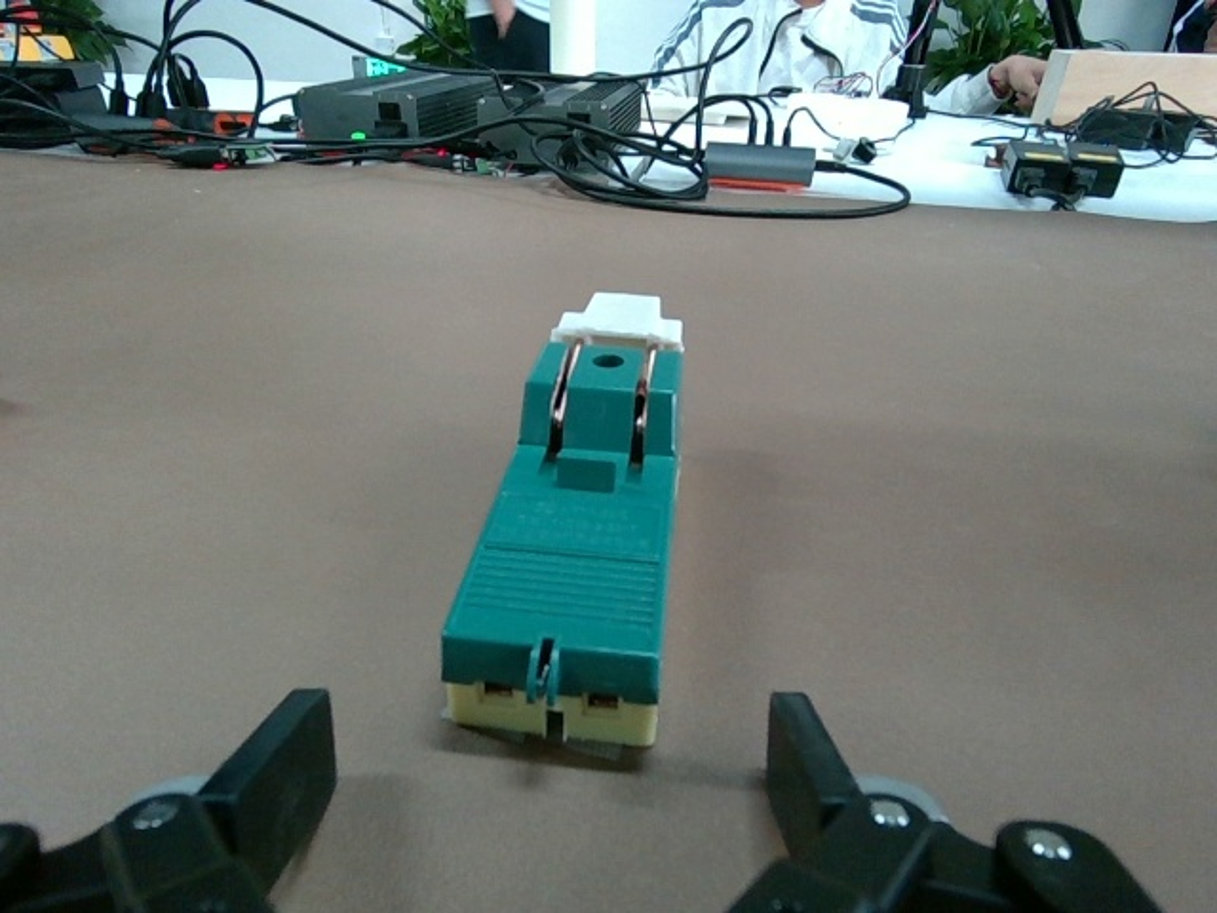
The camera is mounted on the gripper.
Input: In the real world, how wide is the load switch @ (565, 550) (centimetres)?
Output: About 4.3 centimetres.
